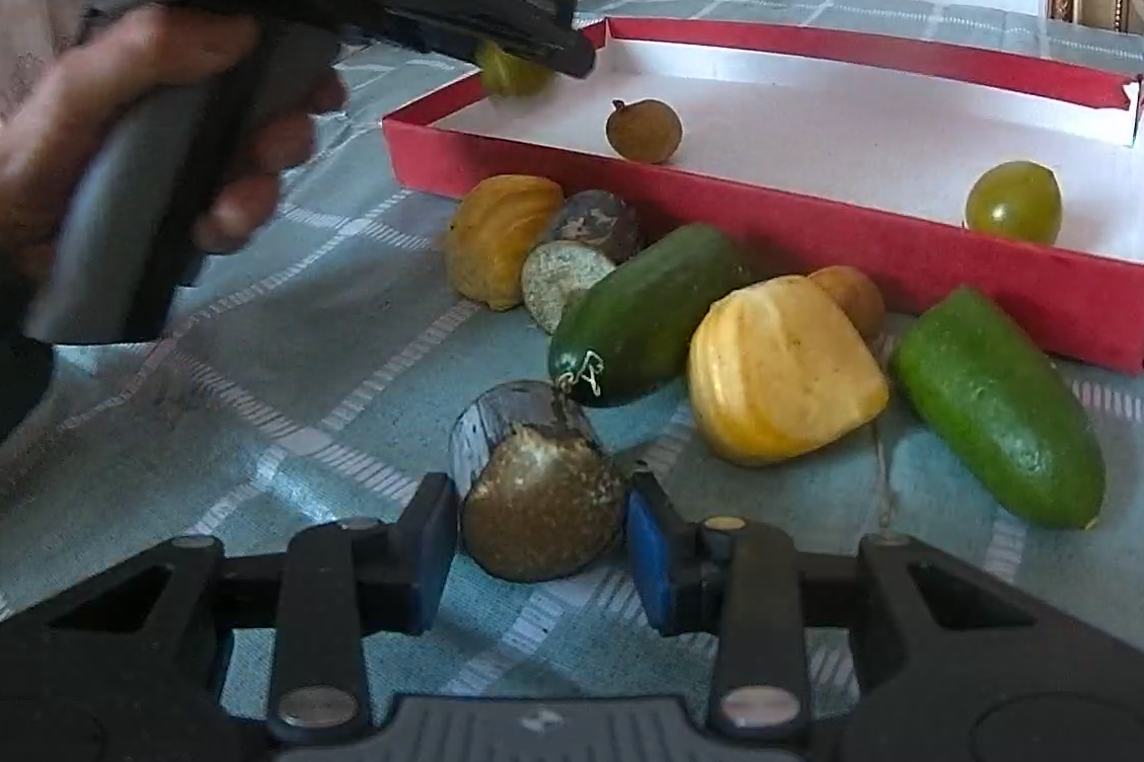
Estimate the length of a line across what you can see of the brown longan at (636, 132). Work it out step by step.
Real size ≈ 3.3 cm
Edge pixels: (605, 132), (682, 132)
Size in pixels = 682 - 605 = 77 px
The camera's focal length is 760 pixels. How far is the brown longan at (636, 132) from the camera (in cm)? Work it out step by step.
Distance = focal length * real size / size in pixels = 760 * 3.3 / 77 = 32.6 cm
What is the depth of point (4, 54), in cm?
86.0
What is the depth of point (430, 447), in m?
0.20
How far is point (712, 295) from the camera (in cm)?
18.9
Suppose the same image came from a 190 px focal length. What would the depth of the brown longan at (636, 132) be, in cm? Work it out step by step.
Distance = focal length * real size / size in pixels = 190 * 3.3 / 77 = 8.1 cm
